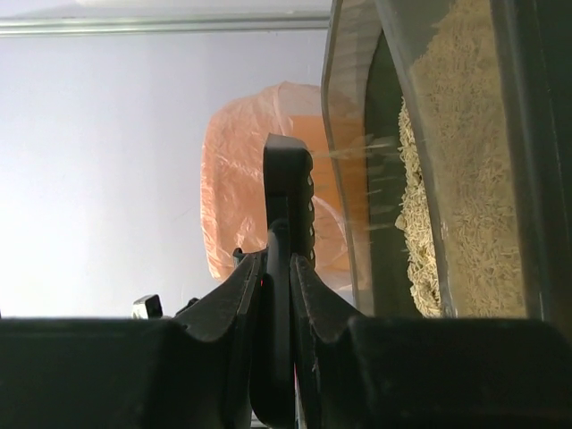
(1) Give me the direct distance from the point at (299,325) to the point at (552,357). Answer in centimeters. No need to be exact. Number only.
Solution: 5
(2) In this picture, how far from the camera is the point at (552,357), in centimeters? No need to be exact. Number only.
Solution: 3
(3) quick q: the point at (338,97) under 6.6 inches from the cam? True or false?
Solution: false
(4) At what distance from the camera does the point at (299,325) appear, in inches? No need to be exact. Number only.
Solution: 3
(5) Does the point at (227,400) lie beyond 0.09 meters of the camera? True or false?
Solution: false
